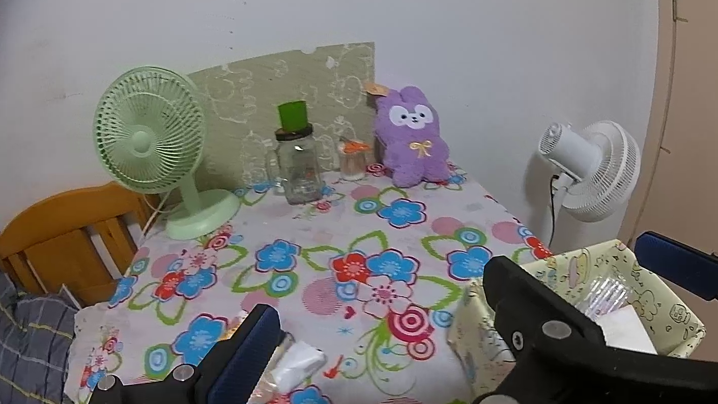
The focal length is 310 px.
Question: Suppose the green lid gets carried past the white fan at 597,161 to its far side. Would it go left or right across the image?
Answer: Right.

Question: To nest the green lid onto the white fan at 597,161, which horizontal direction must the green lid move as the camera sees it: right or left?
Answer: Right.

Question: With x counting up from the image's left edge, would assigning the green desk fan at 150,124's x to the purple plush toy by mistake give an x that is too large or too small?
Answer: Too small.

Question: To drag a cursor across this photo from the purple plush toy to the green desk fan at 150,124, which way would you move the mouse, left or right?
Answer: Left.

